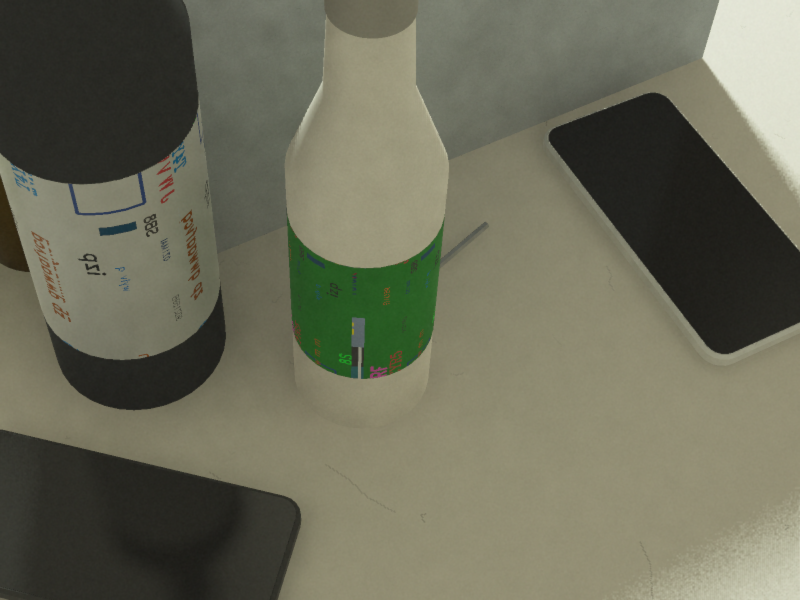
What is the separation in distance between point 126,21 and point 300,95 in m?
0.161

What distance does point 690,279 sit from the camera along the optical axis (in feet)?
2.077

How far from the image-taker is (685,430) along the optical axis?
595 millimetres

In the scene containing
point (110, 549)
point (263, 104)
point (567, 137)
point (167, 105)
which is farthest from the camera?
point (567, 137)

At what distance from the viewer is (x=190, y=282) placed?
540 millimetres

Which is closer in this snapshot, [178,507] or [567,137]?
[178,507]

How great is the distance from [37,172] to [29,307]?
0.165 m

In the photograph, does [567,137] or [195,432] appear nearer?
[195,432]

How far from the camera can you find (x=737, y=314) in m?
0.622

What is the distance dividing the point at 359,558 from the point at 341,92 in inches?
8.01

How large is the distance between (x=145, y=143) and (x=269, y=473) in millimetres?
171

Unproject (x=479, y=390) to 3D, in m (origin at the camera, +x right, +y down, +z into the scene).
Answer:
(0.035, 0.040, 0.603)

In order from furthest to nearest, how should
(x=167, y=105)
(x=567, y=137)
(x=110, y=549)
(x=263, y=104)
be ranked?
(x=567, y=137), (x=263, y=104), (x=110, y=549), (x=167, y=105)

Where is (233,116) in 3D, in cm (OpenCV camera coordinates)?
(-7.1, -7.8, 57.7)

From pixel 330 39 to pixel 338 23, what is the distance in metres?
0.012

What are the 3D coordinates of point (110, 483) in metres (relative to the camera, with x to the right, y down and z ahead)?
(-0.119, 0.076, 0.560)

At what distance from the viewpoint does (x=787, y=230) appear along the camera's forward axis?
0.663 meters

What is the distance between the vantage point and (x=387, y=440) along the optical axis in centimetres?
58.6

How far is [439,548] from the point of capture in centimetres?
55.7

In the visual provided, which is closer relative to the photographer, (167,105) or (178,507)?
(167,105)

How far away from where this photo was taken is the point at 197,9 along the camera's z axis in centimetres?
52.1

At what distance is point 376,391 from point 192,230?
0.346 feet

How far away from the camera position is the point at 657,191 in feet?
2.179
